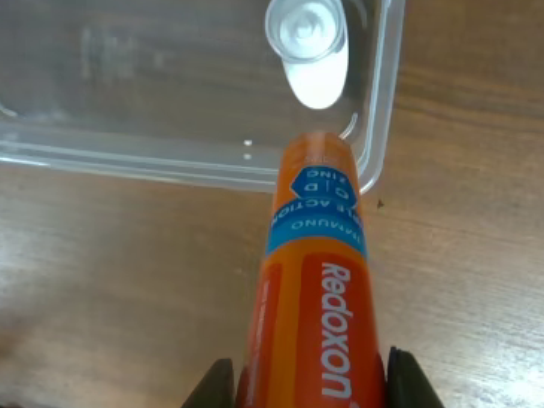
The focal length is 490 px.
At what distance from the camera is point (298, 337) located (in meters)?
0.080

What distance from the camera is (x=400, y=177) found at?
1.076 ft

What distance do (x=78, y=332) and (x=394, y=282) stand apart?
26.6cm

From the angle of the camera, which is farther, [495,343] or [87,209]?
[87,209]

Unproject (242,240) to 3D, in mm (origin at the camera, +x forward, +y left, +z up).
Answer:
(363, 22, -27)

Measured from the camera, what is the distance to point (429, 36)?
0.306 m

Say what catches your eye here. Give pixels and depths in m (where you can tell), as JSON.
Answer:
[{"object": "small white-capped bottle", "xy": [307, 32]}, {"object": "orange Redoxon tube", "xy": [312, 301], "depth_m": 0.086}]

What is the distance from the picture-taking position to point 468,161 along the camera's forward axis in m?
0.316

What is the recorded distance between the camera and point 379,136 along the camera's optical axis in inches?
12.77

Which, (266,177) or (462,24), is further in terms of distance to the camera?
(266,177)

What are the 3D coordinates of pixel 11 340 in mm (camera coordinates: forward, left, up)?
(429, 230, -120)

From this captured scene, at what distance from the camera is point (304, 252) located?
97mm

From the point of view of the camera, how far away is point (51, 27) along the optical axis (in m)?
0.358

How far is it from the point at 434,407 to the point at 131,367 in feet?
1.253

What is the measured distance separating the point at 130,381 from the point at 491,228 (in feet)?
1.027

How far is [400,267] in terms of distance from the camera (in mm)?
341

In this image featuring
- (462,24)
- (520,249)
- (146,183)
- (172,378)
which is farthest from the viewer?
(172,378)

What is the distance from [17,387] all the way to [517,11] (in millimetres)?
499
